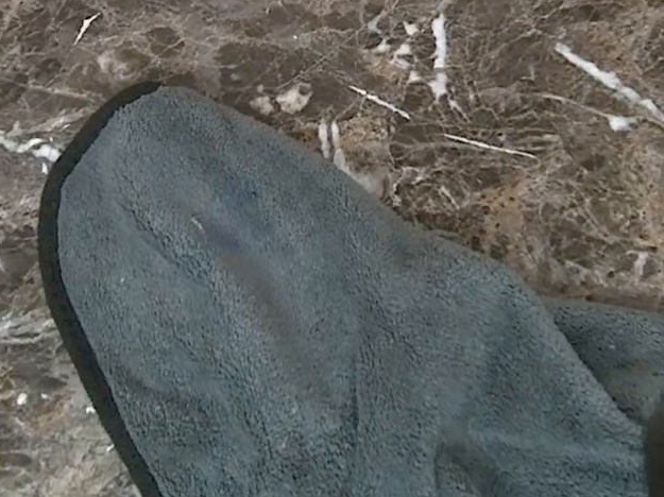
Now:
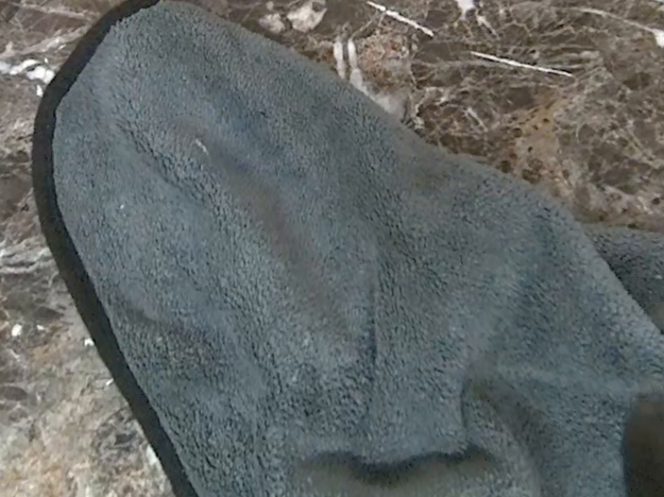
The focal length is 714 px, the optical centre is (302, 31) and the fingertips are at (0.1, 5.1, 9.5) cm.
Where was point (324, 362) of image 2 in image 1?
[310, 429]
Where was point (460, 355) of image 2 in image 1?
[433, 422]
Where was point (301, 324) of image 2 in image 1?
[289, 393]
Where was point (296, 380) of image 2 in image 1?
[285, 447]
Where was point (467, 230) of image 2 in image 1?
[440, 306]
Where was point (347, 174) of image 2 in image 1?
[331, 251]
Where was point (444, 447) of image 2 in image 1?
out of view
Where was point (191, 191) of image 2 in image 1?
[188, 267]
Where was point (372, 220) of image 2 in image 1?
[354, 294]
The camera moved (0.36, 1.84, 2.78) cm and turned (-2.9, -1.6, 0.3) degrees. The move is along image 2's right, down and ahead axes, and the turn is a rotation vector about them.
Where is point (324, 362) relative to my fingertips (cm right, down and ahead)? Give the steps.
Match in image 1: (310, 429)
Lens distortion: small, but non-square pixels can throw off triangulation
Depth ≈ 23.2 cm
Right of the camera ≈ 0.7 cm
Down from the camera ≈ 10.0 cm
From the fingertips = (right, down, depth) - fingertips = (0.7, 10.0, 23.2) - (0.1, 5.1, 9.5) = (0.6, 4.9, 13.7) cm
Between the fingers? no
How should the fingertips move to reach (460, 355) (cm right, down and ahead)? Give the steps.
Match in image 1: (433, 422)
Lens distortion: small, but non-square pixels can throw off triangulation
Depth ≈ 22.6 cm
Right of the camera ≈ 5.0 cm
Down from the camera ≈ 9.6 cm
From the fingertips = (right, down, depth) - fingertips = (5.0, 9.6, 22.6) - (0.1, 5.1, 9.5) = (4.9, 4.5, 13.1) cm
Between the fingers? no
